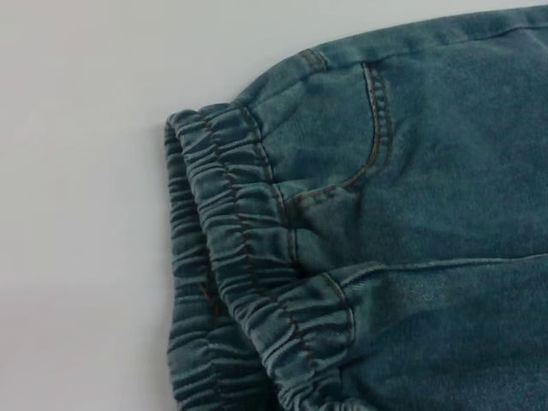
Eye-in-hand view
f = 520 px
Input: what depth is the spot at pixel x=226, y=324 at
In cm, please.
Output: It's about 23.8 cm away.
Input: Is the gathered waist at x=230, y=222 at less than 10 cm from the camera? Write 1 for yes and 0 for no.
Output: 0
Input: Pick the farther one: the spot at pixel x=217, y=322 or the spot at pixel x=342, y=40.
Output: The spot at pixel x=342, y=40 is the farther one.
Input: How far back from the lens is the spot at pixel x=119, y=56? In cm, please.
Output: 29.9 cm from the camera.
